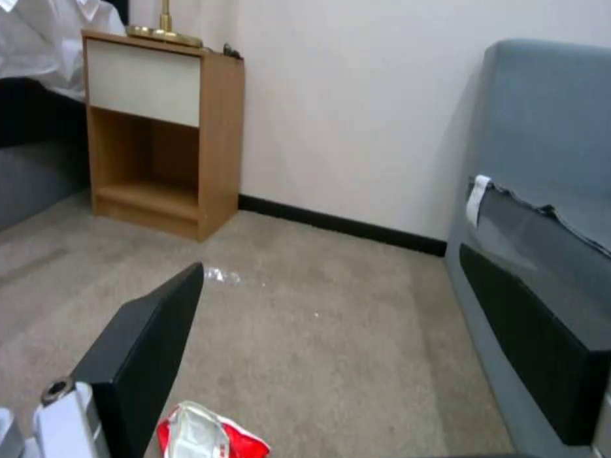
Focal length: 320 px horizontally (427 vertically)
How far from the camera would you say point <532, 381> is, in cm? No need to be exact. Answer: 9 centimetres
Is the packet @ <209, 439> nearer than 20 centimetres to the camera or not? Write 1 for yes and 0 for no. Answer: 0
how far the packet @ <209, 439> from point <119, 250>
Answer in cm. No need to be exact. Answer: 64 centimetres
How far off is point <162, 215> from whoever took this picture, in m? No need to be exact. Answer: 1.05 metres
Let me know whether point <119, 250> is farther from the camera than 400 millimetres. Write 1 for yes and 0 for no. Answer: 1
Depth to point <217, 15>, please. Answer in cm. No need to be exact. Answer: 119 centimetres
